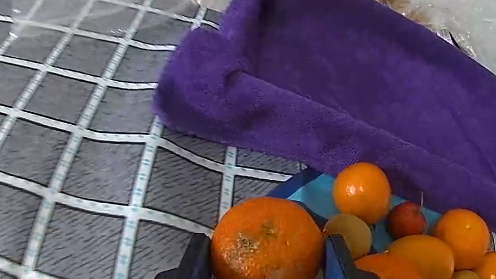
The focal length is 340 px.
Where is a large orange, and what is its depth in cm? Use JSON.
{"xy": [267, 245], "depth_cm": 10.3}
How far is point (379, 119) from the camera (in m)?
0.24
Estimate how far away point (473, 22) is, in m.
0.38
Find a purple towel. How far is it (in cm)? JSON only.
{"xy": [309, 73], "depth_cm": 23.9}
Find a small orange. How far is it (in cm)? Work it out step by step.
Pixel: (361, 188)
Opposite edges: (352, 214), (374, 164)
Size in pixels = √((374 − 352)² + (214 − 164)²) = 55 px
Real size ≈ 2.8 cm
Depth = focal length × real size ÷ size in pixels = 340 × 2.8 ÷ 55 = 17.3 cm
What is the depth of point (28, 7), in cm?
18.2
